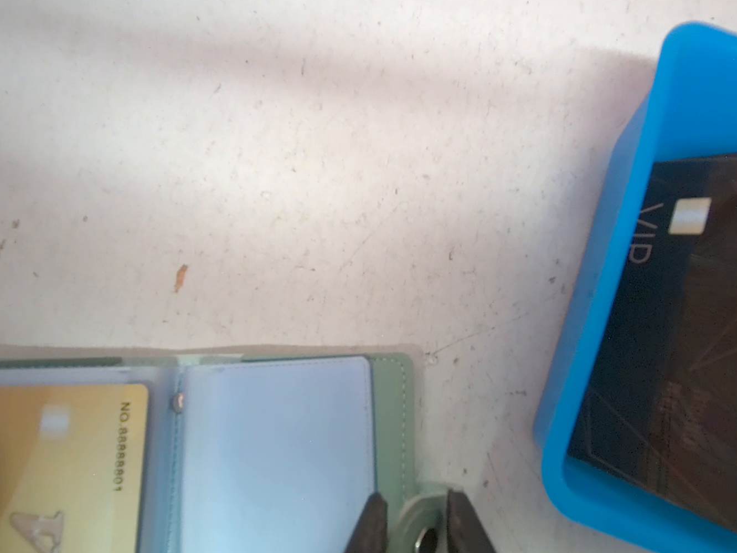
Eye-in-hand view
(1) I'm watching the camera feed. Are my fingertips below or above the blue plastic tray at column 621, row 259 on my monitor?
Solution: below
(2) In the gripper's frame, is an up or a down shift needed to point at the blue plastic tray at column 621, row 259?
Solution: up
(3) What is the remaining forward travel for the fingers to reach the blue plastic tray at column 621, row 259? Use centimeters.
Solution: 2.7 centimeters
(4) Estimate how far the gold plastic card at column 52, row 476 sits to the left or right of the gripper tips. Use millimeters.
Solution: left by 108 millimeters
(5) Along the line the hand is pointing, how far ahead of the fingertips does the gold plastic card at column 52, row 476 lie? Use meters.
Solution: 0.018 meters
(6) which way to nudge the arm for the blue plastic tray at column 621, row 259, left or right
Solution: right
